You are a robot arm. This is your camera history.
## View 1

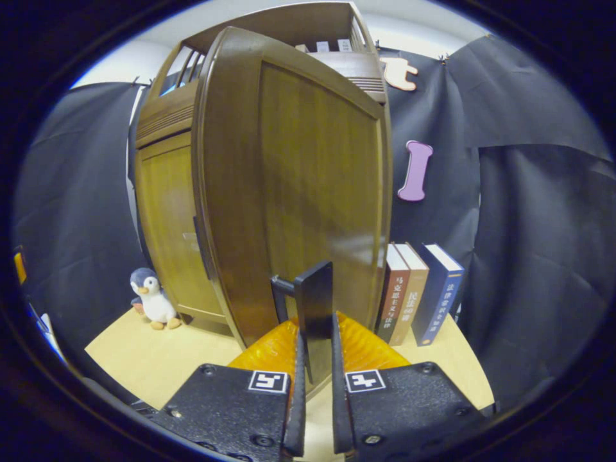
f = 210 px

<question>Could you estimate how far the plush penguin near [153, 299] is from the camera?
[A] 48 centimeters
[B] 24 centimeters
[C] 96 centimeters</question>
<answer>A</answer>
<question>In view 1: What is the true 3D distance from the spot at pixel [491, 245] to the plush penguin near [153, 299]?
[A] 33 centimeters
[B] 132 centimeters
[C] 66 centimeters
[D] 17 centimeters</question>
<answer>B</answer>
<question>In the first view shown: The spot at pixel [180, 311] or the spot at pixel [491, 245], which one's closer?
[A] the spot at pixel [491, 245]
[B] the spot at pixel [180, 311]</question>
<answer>B</answer>
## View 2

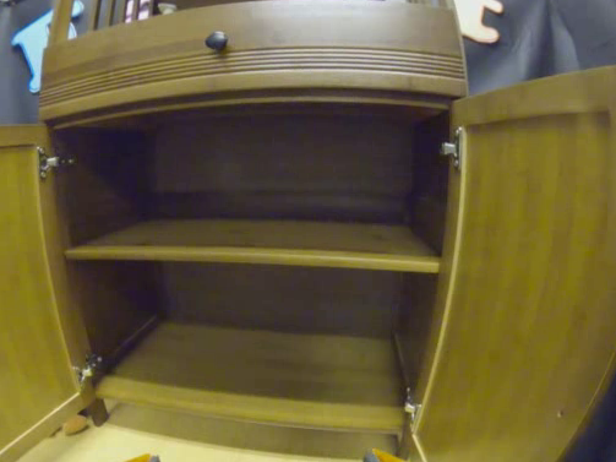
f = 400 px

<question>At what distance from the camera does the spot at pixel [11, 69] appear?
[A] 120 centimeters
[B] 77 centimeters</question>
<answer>B</answer>
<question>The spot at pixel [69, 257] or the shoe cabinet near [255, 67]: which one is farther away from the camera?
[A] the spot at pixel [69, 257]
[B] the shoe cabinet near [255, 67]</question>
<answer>A</answer>
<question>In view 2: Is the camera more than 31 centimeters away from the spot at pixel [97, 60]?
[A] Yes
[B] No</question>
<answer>A</answer>
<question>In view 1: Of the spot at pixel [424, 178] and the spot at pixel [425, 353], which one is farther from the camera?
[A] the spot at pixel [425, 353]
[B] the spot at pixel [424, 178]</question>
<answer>B</answer>
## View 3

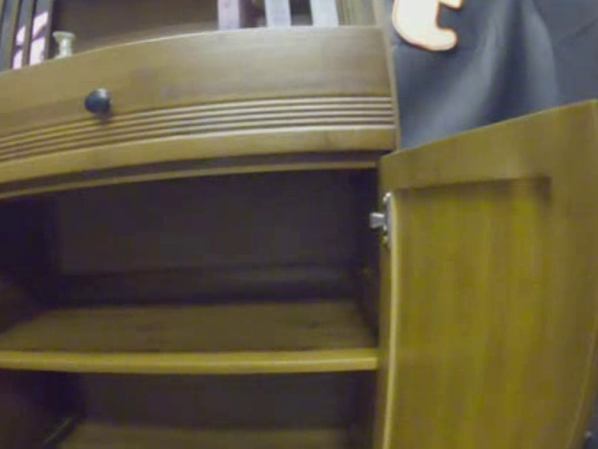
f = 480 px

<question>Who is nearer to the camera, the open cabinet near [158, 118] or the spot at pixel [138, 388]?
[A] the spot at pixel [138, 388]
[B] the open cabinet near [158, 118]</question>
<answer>B</answer>
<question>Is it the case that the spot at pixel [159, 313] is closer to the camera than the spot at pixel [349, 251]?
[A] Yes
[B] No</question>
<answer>A</answer>
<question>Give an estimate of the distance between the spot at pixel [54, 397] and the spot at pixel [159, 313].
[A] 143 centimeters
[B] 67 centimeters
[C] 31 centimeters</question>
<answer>C</answer>
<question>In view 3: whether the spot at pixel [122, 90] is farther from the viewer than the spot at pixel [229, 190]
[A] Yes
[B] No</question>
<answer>B</answer>
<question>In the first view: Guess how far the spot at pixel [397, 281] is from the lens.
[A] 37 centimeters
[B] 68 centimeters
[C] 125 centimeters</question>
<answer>A</answer>
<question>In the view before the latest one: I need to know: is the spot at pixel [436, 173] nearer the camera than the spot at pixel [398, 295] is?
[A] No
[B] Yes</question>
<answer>B</answer>
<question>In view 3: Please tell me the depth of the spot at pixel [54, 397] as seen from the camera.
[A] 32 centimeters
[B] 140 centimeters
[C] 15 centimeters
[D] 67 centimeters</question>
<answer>D</answer>
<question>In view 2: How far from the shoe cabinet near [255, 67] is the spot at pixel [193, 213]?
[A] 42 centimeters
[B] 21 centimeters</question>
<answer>A</answer>
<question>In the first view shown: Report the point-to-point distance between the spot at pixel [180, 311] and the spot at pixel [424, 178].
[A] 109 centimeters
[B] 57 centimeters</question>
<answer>A</answer>
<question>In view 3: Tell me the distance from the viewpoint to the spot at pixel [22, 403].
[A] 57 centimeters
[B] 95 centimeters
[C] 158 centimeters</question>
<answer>A</answer>
